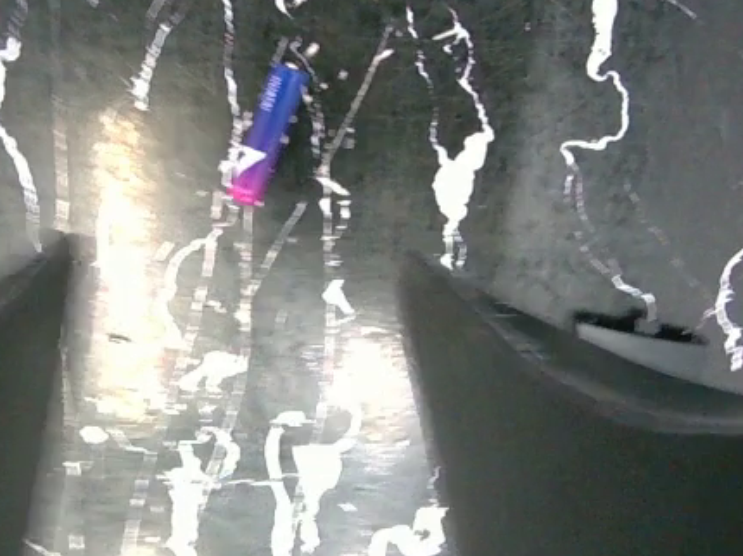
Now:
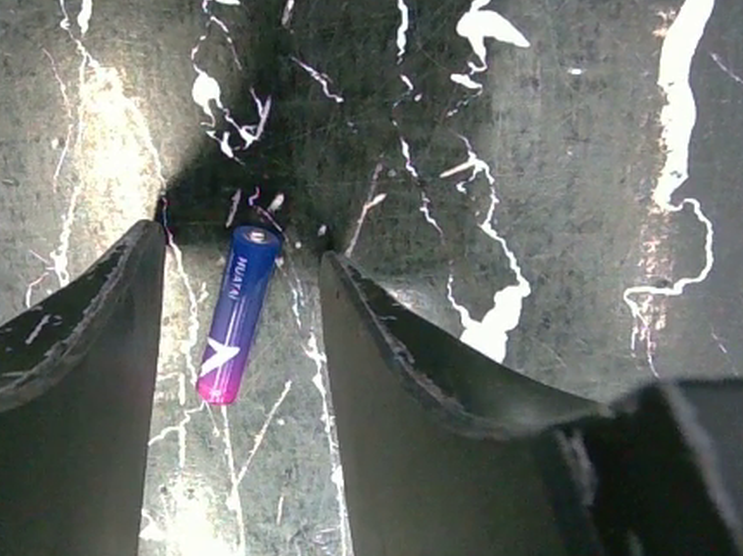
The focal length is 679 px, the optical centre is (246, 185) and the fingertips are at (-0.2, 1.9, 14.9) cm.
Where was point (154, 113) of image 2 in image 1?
out of view
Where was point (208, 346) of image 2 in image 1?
[242, 152]
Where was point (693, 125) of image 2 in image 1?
[615, 14]
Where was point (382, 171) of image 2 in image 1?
[391, 32]
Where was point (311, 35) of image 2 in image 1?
out of view
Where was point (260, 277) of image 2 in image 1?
[290, 98]
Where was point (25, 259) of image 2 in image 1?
[112, 82]
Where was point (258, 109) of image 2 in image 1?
out of view
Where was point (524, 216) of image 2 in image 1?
[492, 76]
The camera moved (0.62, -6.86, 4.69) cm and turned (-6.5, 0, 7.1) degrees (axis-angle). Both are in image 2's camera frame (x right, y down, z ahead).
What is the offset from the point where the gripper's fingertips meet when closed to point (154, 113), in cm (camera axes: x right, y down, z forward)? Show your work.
Match in image 1: out of view, so can't triangulate
Depth by eye ≈ 14.5 cm
Right of the camera = (x − centre x) × depth / focal length = (154 − 246) × 14.5 / 679 = -2.0 cm
Down from the camera = (y − centre y) × depth / focal length = (113 − 185) × 14.5 / 679 = -1.5 cm
From the fingertips = (right, down, depth) − fingertips = (-2.0, -1.5, 14.5) − (-0.2, 1.9, 14.9) = (-1.8, -3.4, -0.4) cm
Between the fingers? no
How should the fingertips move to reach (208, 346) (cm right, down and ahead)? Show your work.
Match in image 1: (242, 152)
Lens distortion: small
Without the rotation = (242, 152) rotated by (6.5, 0, -7.1) degrees = (233, 75)
Shift in y = 75 − 346 = -271 px
Pixels from centre = 75 − 185 = -110 px
Depth = (focal length × move down − pixels from centre × move ahead) / shift = (679 × (-6.86) − (-110) × 4.69) / (-271) = (-4657.94 − (-515.9)) / (-271) = -4142.04 / (-271) = 15.3 cm
Right of the camera = (x − centre x) × depth / focal length = (208 − 246) × 15.3 / 679 = -0.9 cm
Down from the camera = (y − centre y) × depth / focal length = (346 − 185) × 15.3 / 679 = 3.6 cm
From the fingertips = (right, down, depth) − fingertips = (-0.9, 3.6, 15.3) − (-0.2, 1.9, 14.9) = (-0.7, 1.7, 0.4) cm
Between the fingers? maybe
